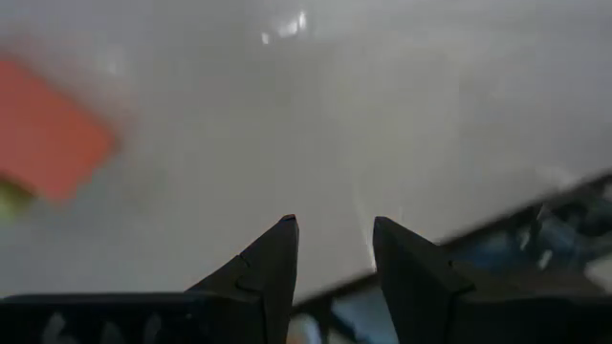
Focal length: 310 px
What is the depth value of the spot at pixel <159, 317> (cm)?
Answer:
3.5 centimeters.
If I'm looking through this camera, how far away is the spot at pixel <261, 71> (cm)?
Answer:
16.9 centimeters.
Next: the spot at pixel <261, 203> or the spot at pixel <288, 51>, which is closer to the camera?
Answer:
The spot at pixel <288, 51>.
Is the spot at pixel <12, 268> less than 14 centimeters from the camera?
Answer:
No.
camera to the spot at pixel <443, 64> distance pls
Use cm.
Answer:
19.2 centimeters.
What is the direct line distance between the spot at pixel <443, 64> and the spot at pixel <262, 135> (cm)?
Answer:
12.1 centimeters.
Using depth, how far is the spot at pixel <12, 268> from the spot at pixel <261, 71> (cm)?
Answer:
19.6 centimeters.
